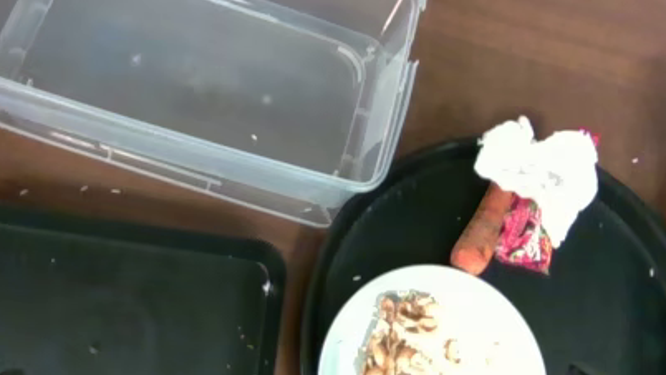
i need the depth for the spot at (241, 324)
42.0 centimeters
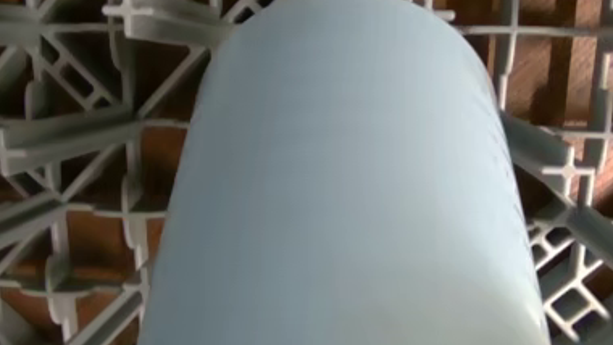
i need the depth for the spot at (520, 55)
20.2 centimeters
